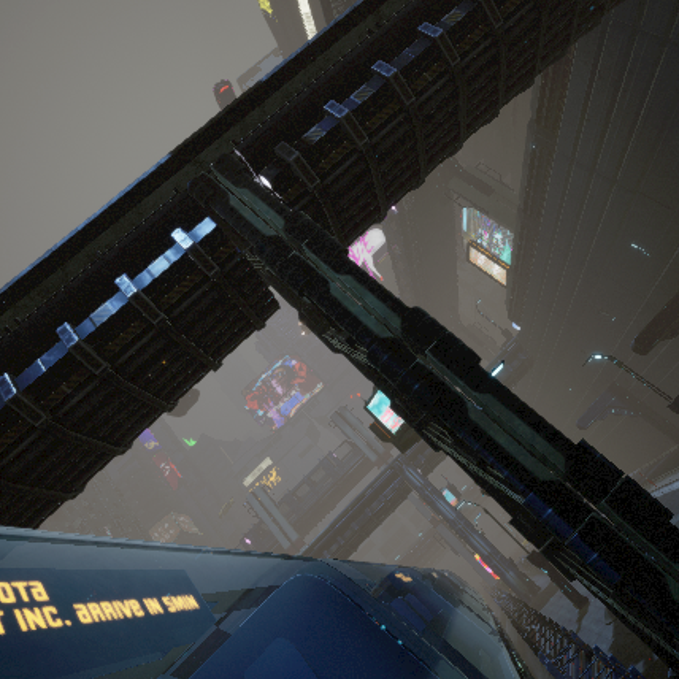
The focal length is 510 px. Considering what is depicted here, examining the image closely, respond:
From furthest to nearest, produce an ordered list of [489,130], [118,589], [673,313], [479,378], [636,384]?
[489,130]
[636,384]
[673,313]
[479,378]
[118,589]

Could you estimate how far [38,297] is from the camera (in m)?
9.69

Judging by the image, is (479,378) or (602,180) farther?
(602,180)

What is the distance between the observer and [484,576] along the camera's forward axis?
52.9 m

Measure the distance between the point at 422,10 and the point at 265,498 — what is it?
58.4 meters

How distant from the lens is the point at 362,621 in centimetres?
458

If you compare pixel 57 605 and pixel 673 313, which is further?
pixel 673 313

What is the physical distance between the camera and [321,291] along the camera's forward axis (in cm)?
844

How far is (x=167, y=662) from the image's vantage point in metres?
78.3

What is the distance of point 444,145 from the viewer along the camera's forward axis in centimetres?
1210

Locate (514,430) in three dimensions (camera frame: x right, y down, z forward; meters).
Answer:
(2.38, 1.23, 6.84)

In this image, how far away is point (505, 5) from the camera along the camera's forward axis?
10.6 metres

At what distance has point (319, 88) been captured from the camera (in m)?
10.2

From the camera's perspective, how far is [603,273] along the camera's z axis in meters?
24.5

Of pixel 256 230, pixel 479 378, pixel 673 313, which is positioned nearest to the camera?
pixel 479 378

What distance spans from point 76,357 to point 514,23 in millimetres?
11338

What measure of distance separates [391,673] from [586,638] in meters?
14.8

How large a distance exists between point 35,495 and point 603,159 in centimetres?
2086

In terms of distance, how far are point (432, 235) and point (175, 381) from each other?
3547 cm

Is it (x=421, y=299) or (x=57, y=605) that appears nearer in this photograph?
(x=57, y=605)

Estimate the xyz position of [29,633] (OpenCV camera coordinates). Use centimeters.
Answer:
(-75, 71, 126)

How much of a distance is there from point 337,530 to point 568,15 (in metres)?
32.1

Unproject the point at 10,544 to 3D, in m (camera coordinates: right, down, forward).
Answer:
(-6.61, 4.11, 10.44)
